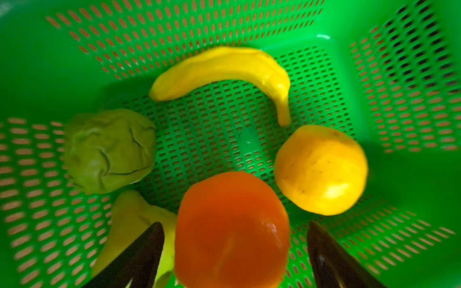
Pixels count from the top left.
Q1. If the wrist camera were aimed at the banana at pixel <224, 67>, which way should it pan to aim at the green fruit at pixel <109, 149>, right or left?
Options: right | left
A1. left

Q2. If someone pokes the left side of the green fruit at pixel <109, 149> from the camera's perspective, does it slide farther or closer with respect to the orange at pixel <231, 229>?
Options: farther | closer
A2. closer

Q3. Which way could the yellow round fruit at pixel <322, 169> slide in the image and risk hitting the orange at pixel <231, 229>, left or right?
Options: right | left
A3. left

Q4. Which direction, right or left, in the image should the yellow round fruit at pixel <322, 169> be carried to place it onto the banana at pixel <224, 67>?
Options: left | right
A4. left

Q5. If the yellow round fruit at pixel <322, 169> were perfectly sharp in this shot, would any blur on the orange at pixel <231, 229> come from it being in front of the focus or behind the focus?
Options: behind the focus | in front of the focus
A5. in front of the focus

